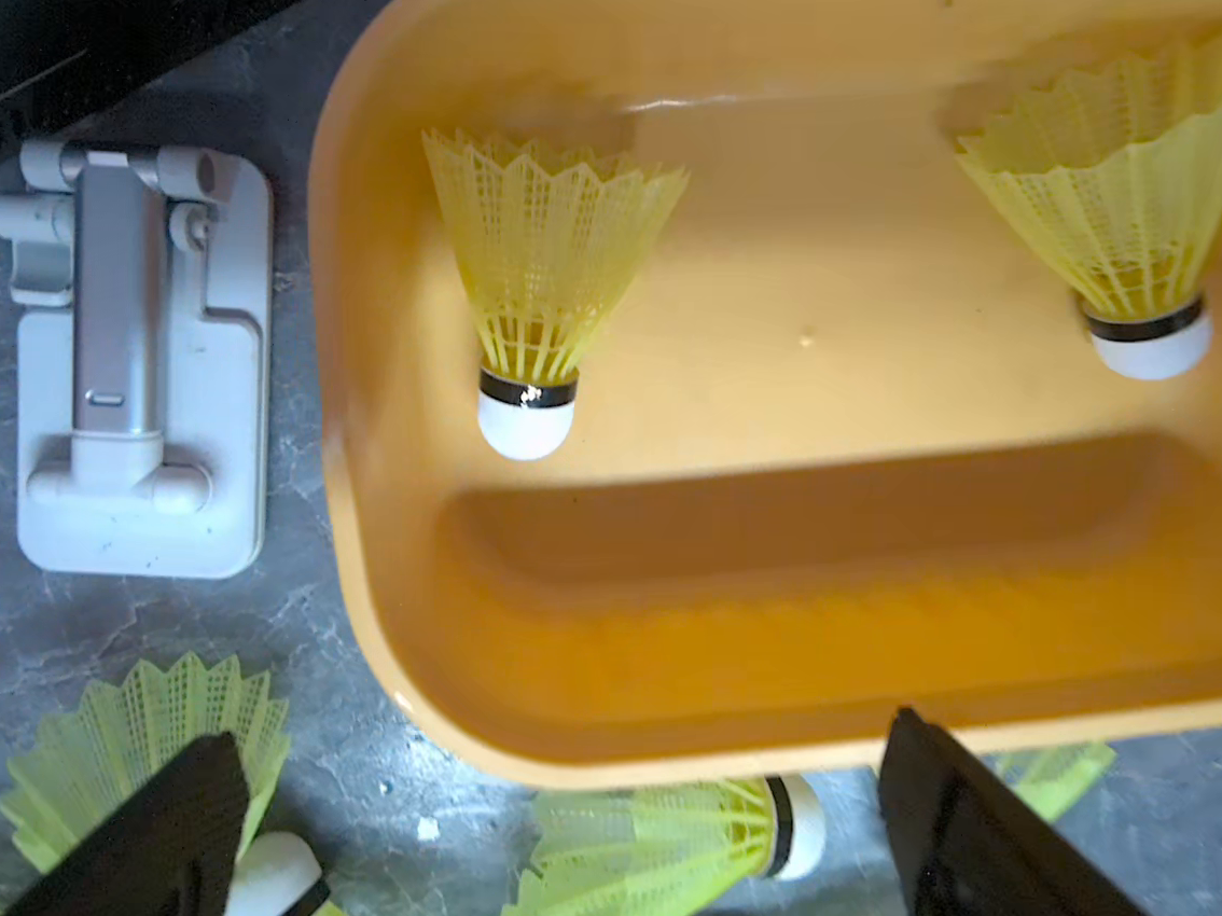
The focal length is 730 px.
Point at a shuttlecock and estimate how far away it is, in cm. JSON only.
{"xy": [556, 218], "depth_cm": 16.0}
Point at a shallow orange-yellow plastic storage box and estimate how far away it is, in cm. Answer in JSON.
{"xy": [865, 505], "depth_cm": 21.6}
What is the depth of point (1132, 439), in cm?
21.6
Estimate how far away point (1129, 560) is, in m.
0.207
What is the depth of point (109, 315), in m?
0.184
